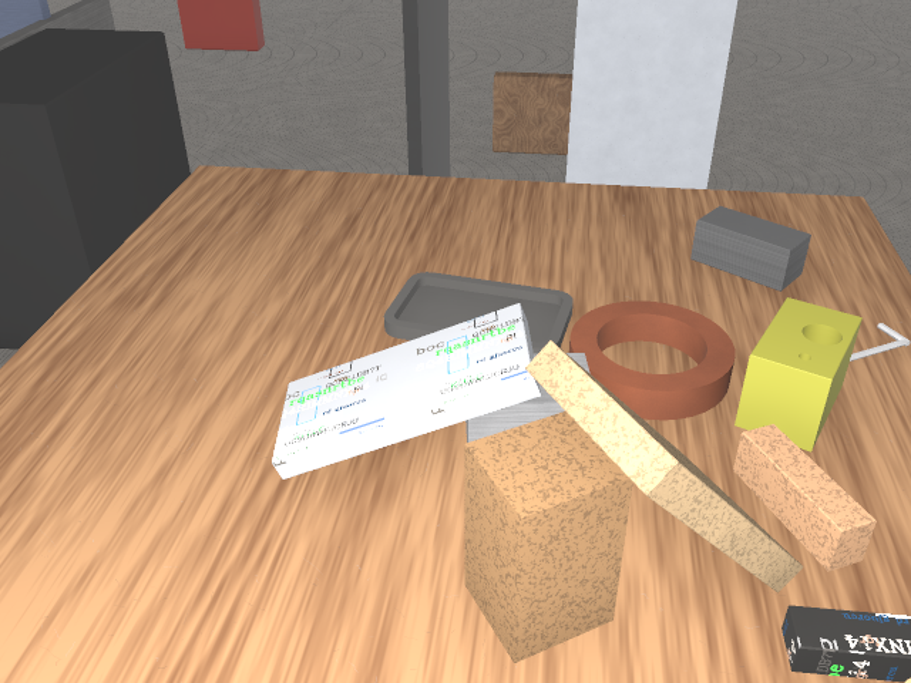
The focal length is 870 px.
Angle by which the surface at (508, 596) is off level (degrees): 90
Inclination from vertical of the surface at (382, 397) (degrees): 69
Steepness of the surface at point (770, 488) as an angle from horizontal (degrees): 90
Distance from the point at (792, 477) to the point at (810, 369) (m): 0.08
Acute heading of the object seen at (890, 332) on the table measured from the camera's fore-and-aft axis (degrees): 67
